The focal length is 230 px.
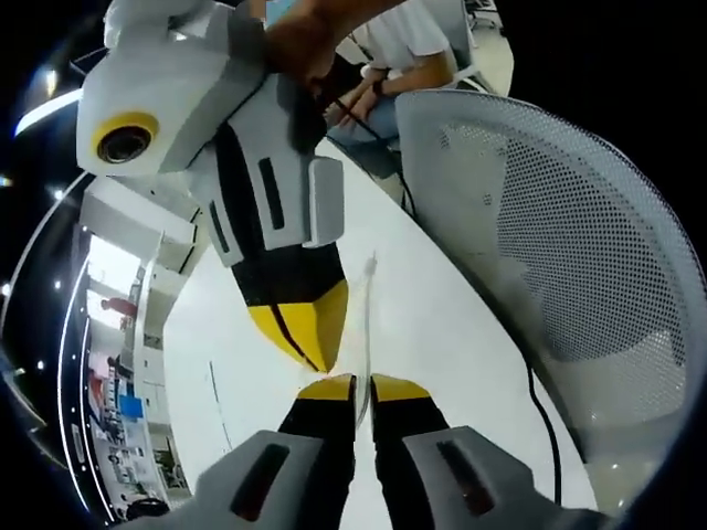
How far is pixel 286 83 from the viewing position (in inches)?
2.31

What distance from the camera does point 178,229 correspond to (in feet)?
10.346

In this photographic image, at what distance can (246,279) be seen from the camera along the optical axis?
0.105m

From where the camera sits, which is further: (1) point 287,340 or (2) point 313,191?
(1) point 287,340

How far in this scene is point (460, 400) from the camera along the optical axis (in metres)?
0.206

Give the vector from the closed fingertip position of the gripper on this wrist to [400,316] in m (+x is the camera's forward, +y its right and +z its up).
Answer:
(0.155, 0.050, -0.008)

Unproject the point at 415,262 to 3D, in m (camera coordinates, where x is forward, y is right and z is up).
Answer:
(0.294, 0.069, 0.008)

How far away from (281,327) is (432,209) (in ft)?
0.771

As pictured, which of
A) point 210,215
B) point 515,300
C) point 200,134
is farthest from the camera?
point 515,300

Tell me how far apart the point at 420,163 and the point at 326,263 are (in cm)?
20.6

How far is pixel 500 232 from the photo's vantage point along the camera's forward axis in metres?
0.203

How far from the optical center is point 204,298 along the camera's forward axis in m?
0.628

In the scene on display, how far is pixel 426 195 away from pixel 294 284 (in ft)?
0.746

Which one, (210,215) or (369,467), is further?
(369,467)

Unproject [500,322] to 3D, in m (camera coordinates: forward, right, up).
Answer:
(0.230, 0.160, -0.063)

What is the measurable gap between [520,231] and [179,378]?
1.034 metres

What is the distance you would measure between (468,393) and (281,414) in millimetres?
294

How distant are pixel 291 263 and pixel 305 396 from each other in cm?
5.6

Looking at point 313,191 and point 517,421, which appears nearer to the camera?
point 313,191

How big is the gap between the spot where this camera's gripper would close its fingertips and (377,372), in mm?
165

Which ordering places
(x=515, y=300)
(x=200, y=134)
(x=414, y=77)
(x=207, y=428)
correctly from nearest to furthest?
(x=200, y=134), (x=515, y=300), (x=207, y=428), (x=414, y=77)

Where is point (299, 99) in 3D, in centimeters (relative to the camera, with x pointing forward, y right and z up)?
(6.3, -2.1, 5.8)

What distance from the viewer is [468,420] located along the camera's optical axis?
0.627 feet

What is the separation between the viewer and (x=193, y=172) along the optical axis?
0.089m

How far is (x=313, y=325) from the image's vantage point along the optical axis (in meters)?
0.094

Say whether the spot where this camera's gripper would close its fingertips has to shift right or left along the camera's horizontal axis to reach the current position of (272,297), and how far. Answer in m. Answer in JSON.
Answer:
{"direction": "left", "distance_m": 0.037}

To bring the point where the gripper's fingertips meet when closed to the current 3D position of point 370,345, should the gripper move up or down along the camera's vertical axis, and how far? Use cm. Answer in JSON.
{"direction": "down", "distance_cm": 4.6}
